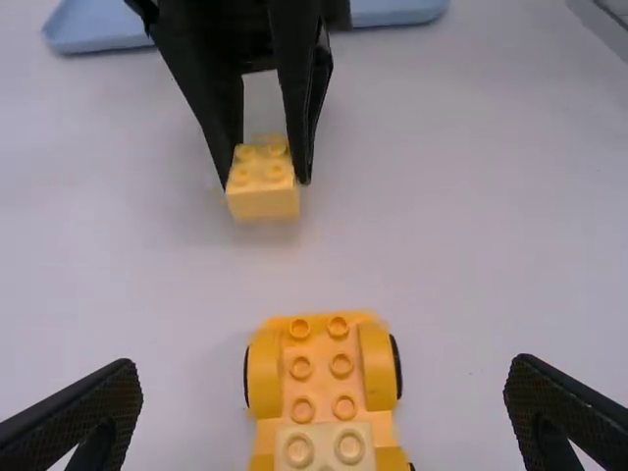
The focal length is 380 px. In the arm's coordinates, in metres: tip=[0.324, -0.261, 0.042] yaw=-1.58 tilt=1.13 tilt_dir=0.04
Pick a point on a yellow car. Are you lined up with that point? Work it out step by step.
Yellow car: pixel (324, 385)
Going straight down, the gripper lands at: (338, 418)
Offset right in the image ≈ -0.006 m
Offset up in the image ≈ 0.016 m
Image right, in the arm's axes = (cos(yaw), sin(yaw)) = (cos(-1.58), sin(-1.58)) = (-0.009, -1.000)
Image up, in the arm's axes = (-sin(yaw), cos(yaw)) = (1.000, -0.009)
Move = offset right * image right + offset up * image up = -0.006 * (-0.009, -1.000) + 0.016 * (1.000, -0.009) = (0.016, 0.006) m
Goal = tip + move = (0.324, -0.261) + (0.016, 0.006) = (0.340, -0.255) m
Distance to move = sqrt(0.016^2 + 0.006^2) = 0.017 m
Lined up (within 0.02 m)? 0.017 < 0.02, so yes
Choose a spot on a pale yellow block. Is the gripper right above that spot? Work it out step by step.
Pale yellow block: pixel (335, 445)
Going straight down, the gripper lands at: (338, 418)
Offset right in the image ≈ -0.001 m
Offset up in the image ≈ -0.008 m
Image right, in the arm's axes = (cos(yaw), sin(yaw)) = (cos(-1.58), sin(-1.58)) = (-0.009, -1.000)
Image up, in the arm's axes = (-sin(yaw), cos(yaw)) = (1.000, -0.009)
Move = offset right * image right + offset up * image up = -0.001 * (-0.009, -1.000) + (-0.008) * (1.000, -0.009) = (-0.008, 0.001) m
Goal = tip + move = (0.324, -0.261) + (-0.008, 0.001) = (0.316, -0.260) m
Distance to move = sqrt((-0.008)^2 + 0.001^2) = 0.008 m
Lined up (within 0.02 m)? 0.008 < 0.02, so yes
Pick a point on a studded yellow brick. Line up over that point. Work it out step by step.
Studded yellow brick: pixel (262, 188)
Going straight down, the gripper lands at: (338, 418)
Offset right in the image ≈ -0.030 m
Offset up in the image ≈ 0.095 m
Image right, in the arm's axes = (cos(yaw), sin(yaw)) = (cos(-1.58), sin(-1.58)) = (-0.009, -1.000)
Image up, in the arm's axes = (-sin(yaw), cos(yaw)) = (1.000, -0.009)
Move = offset right * image right + offset up * image up = -0.030 * (-0.009, -1.000) + 0.095 * (1.000, -0.009) = (0.095, 0.029) m
Goal = tip + move = (0.324, -0.261) + (0.095, 0.029) = (0.419, -0.232) m
Distance to move = sqrt(0.095^2 + 0.029^2) = 0.099 m
Lined up before the move (within 0.02 m)? 0.099 >= 0.02, so no
